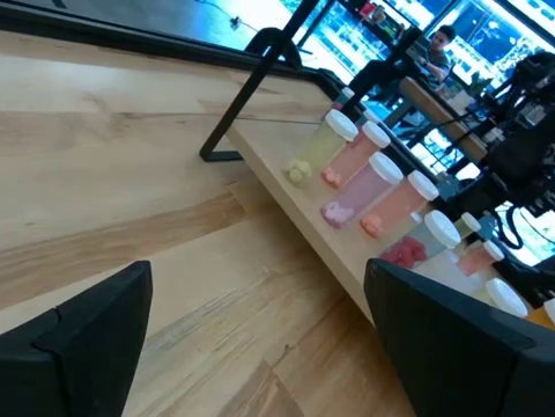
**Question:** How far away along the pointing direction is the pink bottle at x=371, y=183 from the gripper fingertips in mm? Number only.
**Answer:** 166

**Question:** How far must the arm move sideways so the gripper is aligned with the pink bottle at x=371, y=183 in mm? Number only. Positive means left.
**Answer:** -96

